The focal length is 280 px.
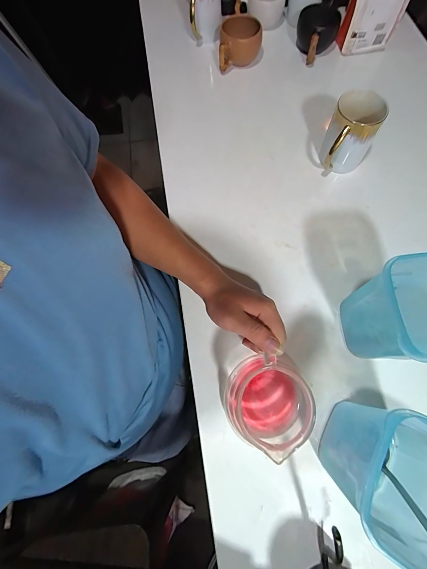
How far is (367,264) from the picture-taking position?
1.310 ft

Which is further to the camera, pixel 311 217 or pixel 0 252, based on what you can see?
pixel 311 217

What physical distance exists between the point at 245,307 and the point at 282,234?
17.1cm

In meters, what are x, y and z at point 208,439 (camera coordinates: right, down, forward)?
(-0.004, 0.187, 0.360)

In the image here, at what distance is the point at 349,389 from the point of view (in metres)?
0.358

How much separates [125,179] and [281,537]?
459 mm

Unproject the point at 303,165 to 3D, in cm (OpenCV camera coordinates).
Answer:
(16.4, -21.7, 46.9)

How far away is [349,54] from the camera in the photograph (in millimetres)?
535

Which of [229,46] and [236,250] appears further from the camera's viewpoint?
[229,46]

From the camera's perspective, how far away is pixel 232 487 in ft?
1.139

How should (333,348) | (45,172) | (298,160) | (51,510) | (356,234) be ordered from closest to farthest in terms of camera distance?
(45,172)
(333,348)
(356,234)
(298,160)
(51,510)

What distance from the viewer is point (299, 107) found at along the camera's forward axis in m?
0.514

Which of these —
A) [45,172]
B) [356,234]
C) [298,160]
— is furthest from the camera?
[298,160]

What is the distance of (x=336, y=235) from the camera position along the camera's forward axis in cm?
42.2

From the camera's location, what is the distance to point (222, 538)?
33.4cm

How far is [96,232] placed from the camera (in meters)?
0.226

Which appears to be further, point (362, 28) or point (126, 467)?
point (126, 467)

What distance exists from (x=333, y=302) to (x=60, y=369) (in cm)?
33.7

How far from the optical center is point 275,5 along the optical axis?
0.515 metres

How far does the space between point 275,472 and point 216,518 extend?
0.082m

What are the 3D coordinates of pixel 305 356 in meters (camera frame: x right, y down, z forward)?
(0.125, 0.092, 0.368)

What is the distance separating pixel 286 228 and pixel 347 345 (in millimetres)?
194

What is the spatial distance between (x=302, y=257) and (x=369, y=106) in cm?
24.6
